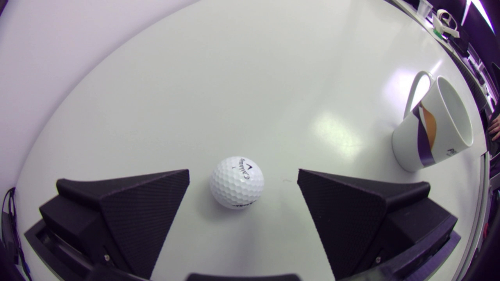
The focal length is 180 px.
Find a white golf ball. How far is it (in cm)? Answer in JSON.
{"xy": [236, 182], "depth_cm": 12.1}
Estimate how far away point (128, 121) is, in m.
0.200
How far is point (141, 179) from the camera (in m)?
0.067
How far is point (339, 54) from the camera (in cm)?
23.5
